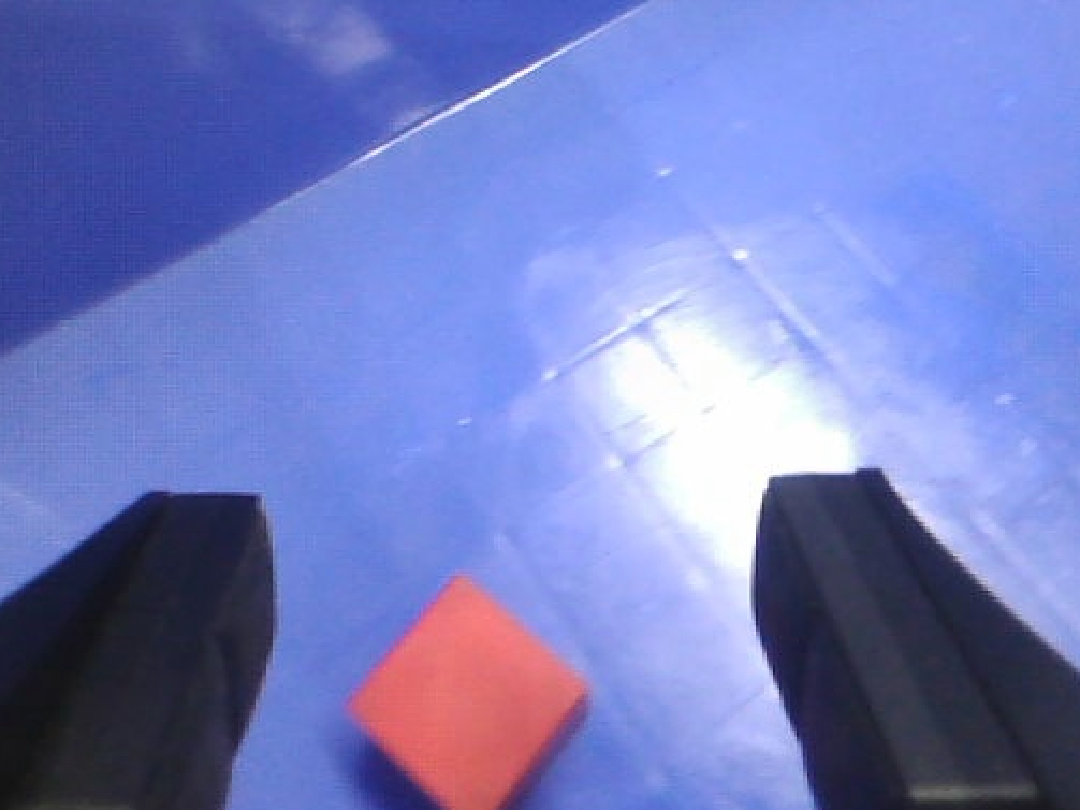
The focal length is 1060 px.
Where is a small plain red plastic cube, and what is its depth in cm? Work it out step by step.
Location: (471, 701)
Edges: (409, 775), (532, 635)
Span in the image = sqrt((532 - 409)^2 + (775 - 635)^2) = 186 px
Actual span: about 3.7 cm
Distance = focal length * actual span / span in the image = 1060 * 3.7 / 186 = 21.1 cm
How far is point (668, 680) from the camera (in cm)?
25.6
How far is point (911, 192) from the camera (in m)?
0.314
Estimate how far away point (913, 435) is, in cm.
27.9
